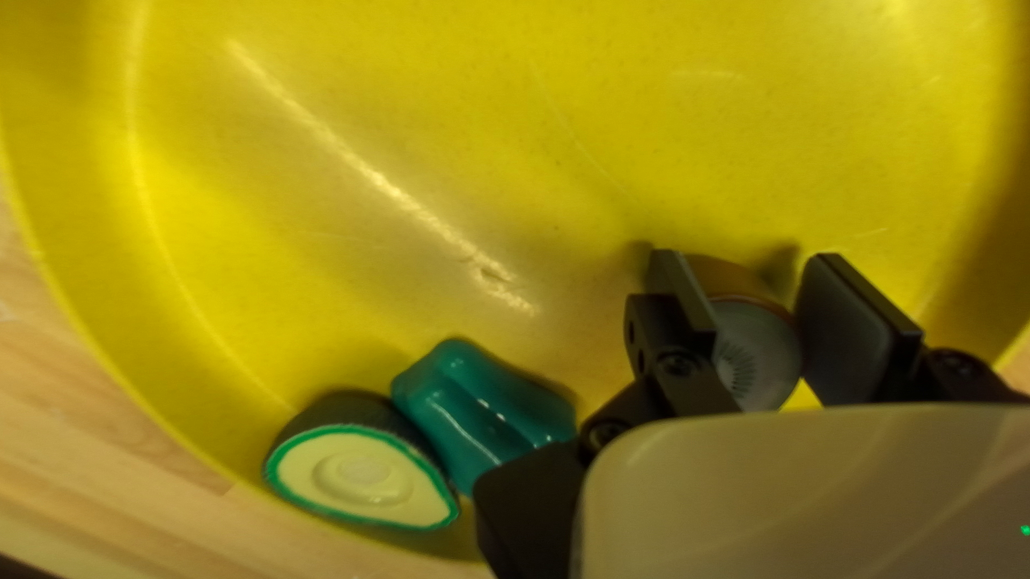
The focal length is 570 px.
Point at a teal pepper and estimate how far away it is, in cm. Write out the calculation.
Location: (488, 415)
Endpoints: (433, 445), (523, 377)
Apparent size = √((523 − 433)² + (445 − 377)²) = 113 px
True size ≈ 3.5 cm
Distance = focal length × true size / apparent size = 570 × 3.5 / 113 = 17.7 cm
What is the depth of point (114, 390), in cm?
19.0
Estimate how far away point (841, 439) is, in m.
0.074
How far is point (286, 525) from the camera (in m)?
0.230
